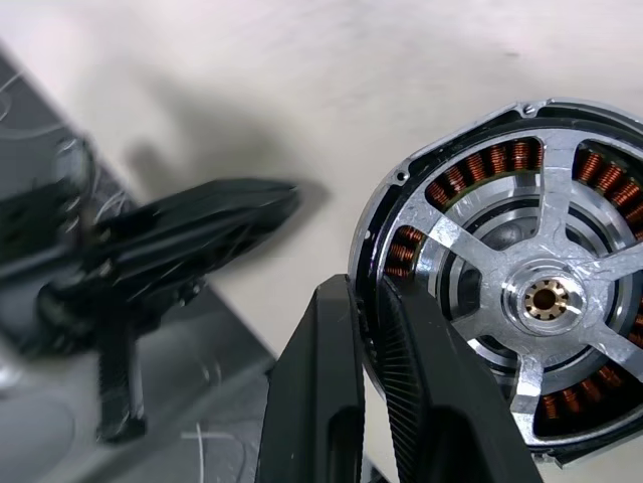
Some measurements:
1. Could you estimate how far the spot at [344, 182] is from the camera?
0.164 m
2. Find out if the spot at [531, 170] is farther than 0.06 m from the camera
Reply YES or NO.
YES
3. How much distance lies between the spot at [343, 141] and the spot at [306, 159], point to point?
0.017 m
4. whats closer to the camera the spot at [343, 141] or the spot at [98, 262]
the spot at [98, 262]
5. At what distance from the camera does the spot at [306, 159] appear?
0.171 m
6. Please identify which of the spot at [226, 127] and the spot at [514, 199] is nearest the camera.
the spot at [514, 199]
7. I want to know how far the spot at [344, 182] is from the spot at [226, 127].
0.065 m
